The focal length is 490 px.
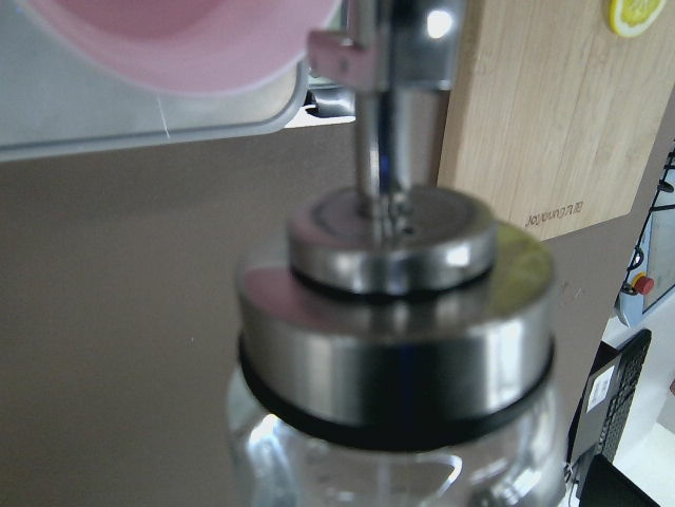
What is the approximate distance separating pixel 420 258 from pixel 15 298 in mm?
188

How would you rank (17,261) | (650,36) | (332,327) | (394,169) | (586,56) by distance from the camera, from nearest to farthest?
(332,327), (394,169), (17,261), (586,56), (650,36)

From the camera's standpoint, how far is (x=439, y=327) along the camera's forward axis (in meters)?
0.161

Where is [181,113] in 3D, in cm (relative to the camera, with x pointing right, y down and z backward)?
(-6.2, -5.4, -19.2)

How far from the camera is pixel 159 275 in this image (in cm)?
25.8

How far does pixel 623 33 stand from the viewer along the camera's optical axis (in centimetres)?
33.3

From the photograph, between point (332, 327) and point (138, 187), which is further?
point (138, 187)

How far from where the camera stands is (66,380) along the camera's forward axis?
0.841 feet

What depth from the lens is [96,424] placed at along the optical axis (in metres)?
0.277

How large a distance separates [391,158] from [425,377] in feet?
0.249

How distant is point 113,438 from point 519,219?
1.038ft

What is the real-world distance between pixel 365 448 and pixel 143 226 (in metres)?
0.155

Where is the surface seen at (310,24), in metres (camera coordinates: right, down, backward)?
(-0.007, -0.055, -0.118)

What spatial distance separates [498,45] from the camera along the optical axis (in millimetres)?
289

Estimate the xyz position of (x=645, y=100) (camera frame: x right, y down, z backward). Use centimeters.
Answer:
(24.9, -12.3, -39.5)

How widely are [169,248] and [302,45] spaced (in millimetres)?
166

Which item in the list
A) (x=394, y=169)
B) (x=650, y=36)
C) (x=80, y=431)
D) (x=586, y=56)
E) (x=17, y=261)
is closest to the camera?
(x=394, y=169)

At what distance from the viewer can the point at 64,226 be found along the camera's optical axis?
22.3cm

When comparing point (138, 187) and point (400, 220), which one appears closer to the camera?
point (400, 220)

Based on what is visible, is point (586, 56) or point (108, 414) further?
point (586, 56)

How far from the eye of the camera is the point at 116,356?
0.266m

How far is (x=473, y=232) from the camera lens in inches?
8.72
